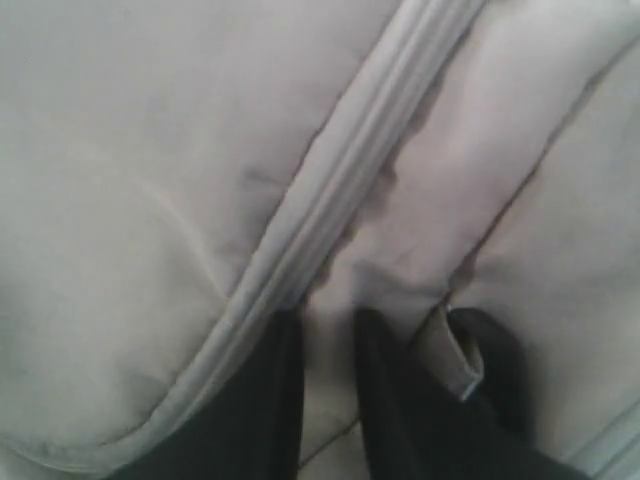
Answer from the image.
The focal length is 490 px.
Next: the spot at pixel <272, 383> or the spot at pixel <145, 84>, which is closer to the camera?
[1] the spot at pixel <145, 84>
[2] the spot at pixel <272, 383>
2
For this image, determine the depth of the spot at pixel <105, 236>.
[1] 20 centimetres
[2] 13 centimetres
2
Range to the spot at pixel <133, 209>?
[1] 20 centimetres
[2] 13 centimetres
2
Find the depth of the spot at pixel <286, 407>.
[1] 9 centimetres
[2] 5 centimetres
1
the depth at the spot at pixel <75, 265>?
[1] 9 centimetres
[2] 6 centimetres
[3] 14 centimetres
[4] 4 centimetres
3
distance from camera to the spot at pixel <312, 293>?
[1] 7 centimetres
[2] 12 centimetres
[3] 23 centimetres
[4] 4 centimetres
2
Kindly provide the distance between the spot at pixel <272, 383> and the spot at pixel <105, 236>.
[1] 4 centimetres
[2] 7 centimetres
2
